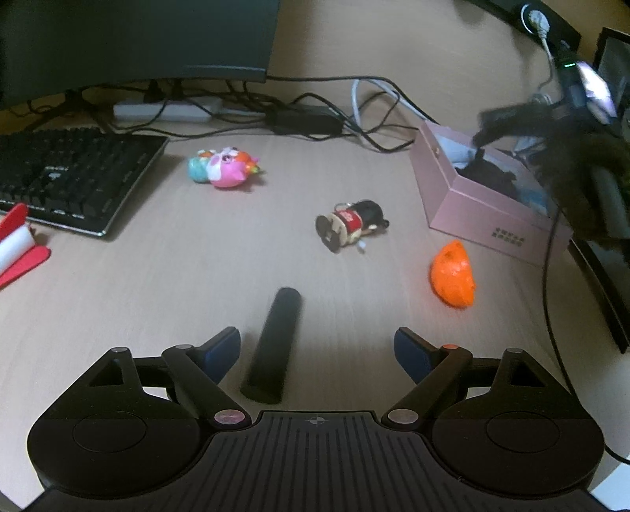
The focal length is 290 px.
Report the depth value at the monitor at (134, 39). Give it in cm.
23.3
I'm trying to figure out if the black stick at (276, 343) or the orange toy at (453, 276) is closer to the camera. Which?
black stick
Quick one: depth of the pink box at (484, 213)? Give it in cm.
27.1
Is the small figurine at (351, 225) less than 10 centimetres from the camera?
Nope
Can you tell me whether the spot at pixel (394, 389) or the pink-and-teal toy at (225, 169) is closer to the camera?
spot at pixel (394, 389)
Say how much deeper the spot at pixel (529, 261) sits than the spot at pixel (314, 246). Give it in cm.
5.7
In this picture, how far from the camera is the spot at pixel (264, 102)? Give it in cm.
41.4
